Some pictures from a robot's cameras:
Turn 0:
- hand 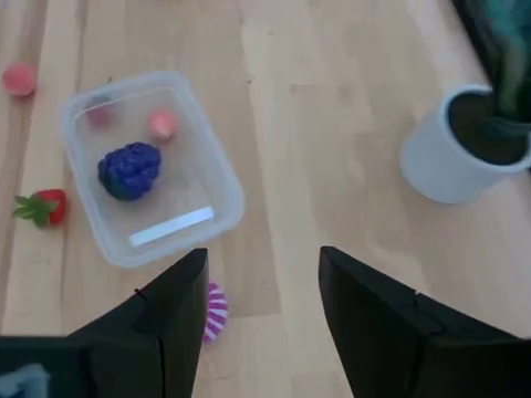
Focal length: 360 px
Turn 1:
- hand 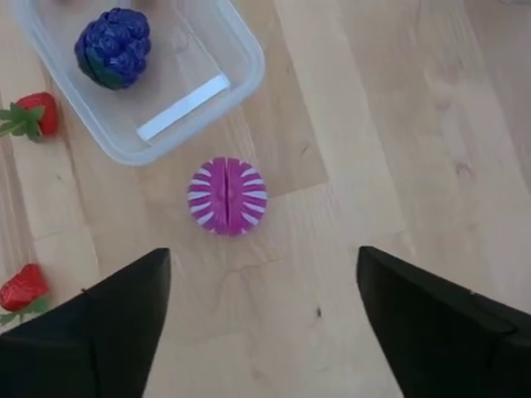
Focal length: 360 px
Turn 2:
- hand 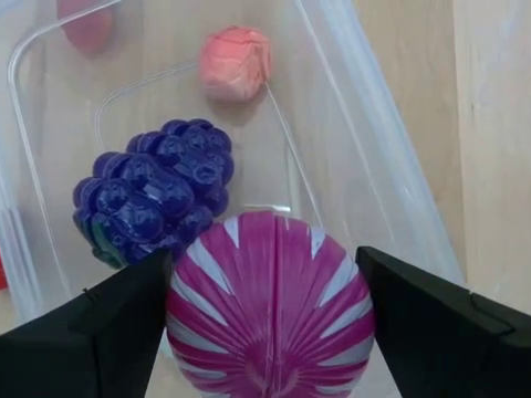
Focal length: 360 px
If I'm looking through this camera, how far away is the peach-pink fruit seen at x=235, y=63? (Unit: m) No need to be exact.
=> 0.13
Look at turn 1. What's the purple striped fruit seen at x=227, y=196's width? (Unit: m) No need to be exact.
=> 0.05
